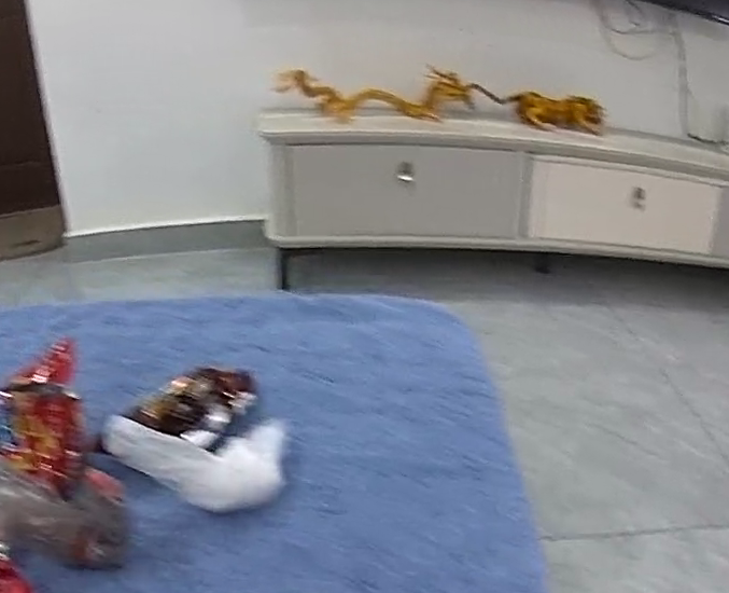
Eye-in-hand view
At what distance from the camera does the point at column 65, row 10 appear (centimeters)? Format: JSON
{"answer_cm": 156.9}

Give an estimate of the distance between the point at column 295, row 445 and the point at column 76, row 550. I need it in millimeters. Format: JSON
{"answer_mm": 141}

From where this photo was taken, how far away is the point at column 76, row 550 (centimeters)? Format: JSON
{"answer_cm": 27.3}

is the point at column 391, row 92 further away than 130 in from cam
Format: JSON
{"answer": false}

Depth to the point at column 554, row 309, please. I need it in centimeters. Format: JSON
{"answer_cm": 164.3}

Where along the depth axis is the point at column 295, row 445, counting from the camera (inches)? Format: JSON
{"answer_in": 14.7}

